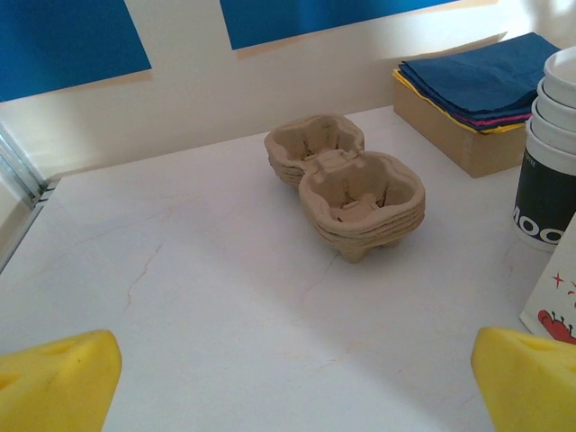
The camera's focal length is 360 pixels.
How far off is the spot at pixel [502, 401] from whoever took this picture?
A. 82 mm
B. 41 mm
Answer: A.
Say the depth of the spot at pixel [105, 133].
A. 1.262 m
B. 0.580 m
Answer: B.
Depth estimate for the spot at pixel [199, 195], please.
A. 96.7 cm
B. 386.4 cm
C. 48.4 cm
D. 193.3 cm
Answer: C.
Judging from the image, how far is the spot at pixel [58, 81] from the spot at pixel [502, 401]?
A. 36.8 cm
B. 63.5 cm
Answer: B.
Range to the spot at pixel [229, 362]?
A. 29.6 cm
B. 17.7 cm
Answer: A.
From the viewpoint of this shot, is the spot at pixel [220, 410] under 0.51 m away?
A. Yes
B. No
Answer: A.
